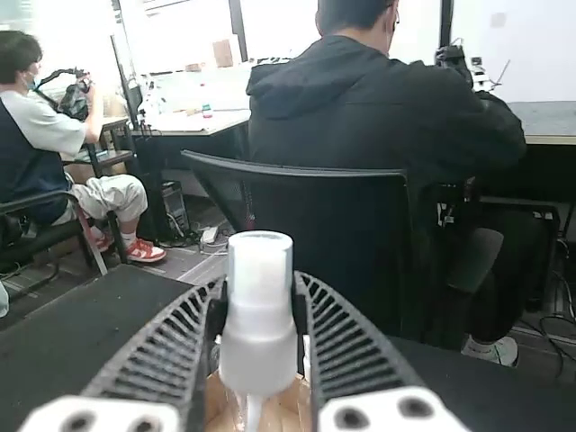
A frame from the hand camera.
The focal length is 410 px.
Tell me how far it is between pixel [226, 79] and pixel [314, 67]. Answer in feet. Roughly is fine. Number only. 6
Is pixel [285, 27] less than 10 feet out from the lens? yep
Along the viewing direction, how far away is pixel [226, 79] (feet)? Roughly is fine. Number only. 8
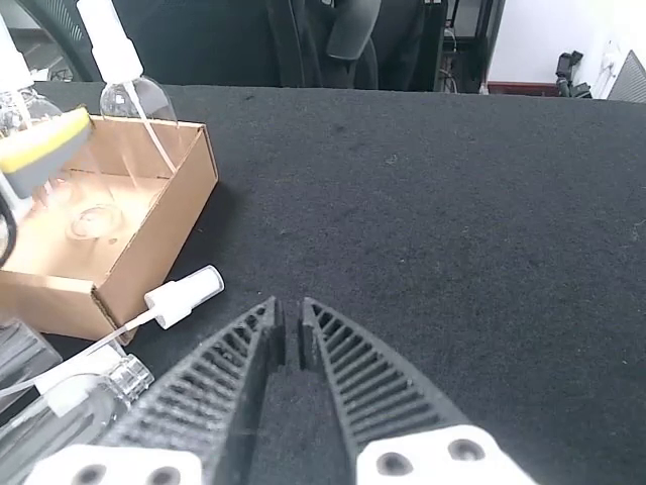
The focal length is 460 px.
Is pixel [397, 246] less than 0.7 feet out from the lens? nope
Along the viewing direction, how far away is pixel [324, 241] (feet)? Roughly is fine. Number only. 1
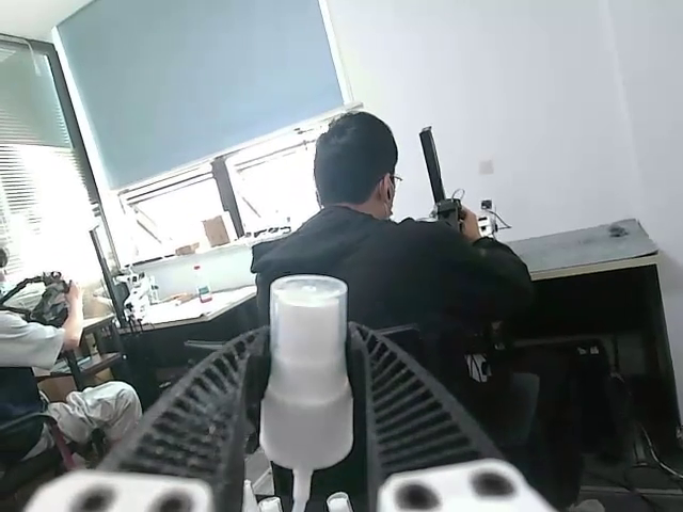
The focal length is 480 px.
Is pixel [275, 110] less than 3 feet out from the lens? nope
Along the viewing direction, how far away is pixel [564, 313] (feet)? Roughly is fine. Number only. 5
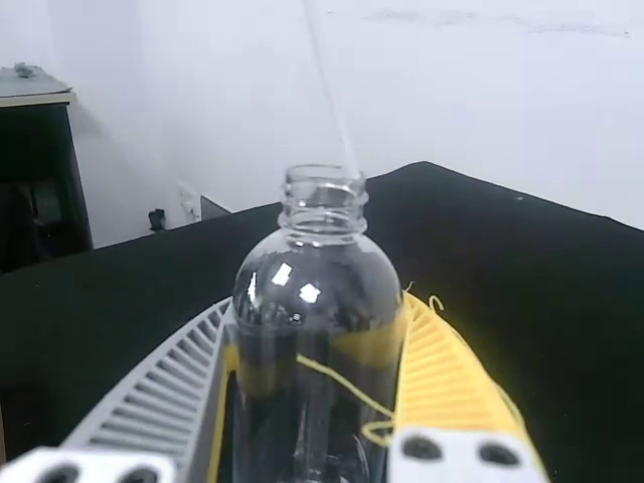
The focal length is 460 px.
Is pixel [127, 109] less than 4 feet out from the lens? nope
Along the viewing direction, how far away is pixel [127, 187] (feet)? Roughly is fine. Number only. 5
